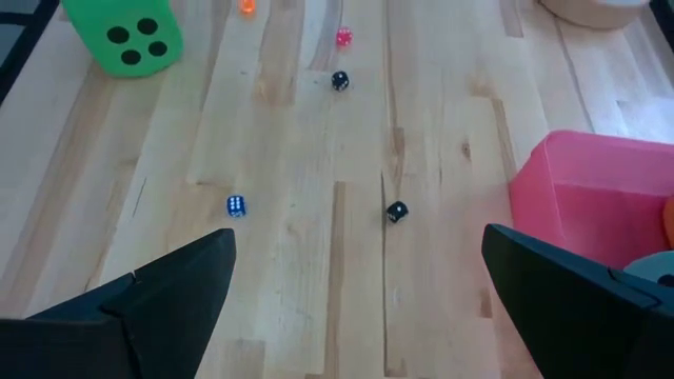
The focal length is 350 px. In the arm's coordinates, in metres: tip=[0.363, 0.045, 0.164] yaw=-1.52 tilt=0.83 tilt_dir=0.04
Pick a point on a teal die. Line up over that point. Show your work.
Teal die: pixel (127, 27)
Where the gripper would land: (345, 315)
Offset right in the picture ≈ -0.191 m
Offset up in the picture ≈ 0.228 m
Picture right, in the arm's axes = (cos(yaw), sin(yaw)) = (cos(-1.52), sin(-1.52)) = (0.051, -0.999)
Picture up, in the arm's axes = (-sin(yaw), cos(yaw)) = (0.999, 0.051)
Move = offset right * picture right + offset up * picture up = -0.191 * (0.051, -0.999) + 0.228 * (0.999, 0.051) = (0.218, 0.202) m
Goal = tip + move = (0.363, 0.045) + (0.218, 0.202) = (0.581, 0.247) m
Length of the move = sqrt(0.218^2 + 0.202^2) = 0.297 m
Lined up already (within 0.02 m)? 0.297 >= 0.02, so no
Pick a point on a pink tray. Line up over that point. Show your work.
Pink tray: pixel (593, 183)
Where the gripper would land: (345, 315)
Offset right in the picture ≈ 0.235 m
Offset up in the picture ≈ 0.115 m
Picture right, in the arm's axes = (cos(yaw), sin(yaw)) = (cos(-1.52), sin(-1.52)) = (0.051, -0.999)
Picture up, in the arm's axes = (-sin(yaw), cos(yaw)) = (0.999, 0.051)
Move = offset right * picture right + offset up * picture up = 0.235 * (0.051, -0.999) + 0.115 * (0.999, 0.051) = (0.127, -0.229) m
Goal = tip + move = (0.363, 0.045) + (0.127, -0.229) = (0.490, -0.184) m
Length of the move = sqrt(0.127^2 + (-0.229)^2) = 0.262 m
Lined up already (within 0.02 m)? 0.262 >= 0.02, so no
